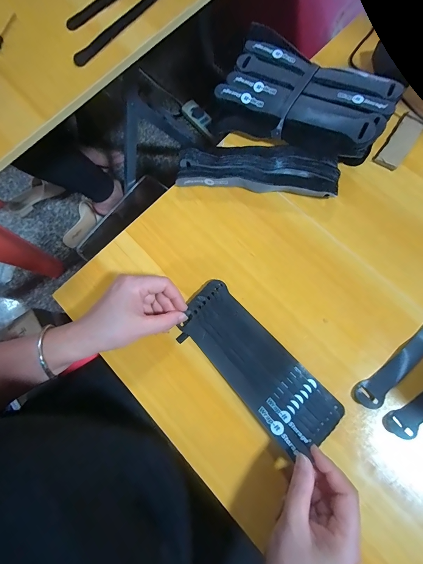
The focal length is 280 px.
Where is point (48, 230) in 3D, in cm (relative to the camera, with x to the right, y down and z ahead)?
(-56.9, -17.9, 98.6)

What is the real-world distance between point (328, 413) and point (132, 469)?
203mm

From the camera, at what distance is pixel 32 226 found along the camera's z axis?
0.996 m

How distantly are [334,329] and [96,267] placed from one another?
30.1 cm

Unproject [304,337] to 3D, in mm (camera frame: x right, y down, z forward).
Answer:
(107, 64, 323)

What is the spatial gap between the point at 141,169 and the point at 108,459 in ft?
3.088

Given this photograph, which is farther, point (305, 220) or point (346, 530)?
point (305, 220)

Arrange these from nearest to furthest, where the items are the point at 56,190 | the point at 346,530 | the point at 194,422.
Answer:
the point at 346,530
the point at 194,422
the point at 56,190

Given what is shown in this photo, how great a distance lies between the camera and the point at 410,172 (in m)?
0.376

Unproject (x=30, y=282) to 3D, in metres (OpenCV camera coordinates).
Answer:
(-0.611, 0.001, 0.953)

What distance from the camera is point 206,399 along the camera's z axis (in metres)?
0.317

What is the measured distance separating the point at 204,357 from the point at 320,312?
0.476 ft

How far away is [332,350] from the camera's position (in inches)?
12.50

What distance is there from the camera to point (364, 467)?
0.289 metres

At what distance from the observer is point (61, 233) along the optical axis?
3.214 feet

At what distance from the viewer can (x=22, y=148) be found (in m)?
0.392

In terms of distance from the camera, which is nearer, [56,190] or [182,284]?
[182,284]

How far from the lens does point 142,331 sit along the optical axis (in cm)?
29.8

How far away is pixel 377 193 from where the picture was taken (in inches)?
14.36

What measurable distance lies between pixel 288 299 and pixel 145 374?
0.188 meters

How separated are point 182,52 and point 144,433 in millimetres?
1527

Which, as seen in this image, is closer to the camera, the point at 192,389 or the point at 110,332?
the point at 110,332

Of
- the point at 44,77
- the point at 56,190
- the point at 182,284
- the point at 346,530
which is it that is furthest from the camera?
the point at 56,190
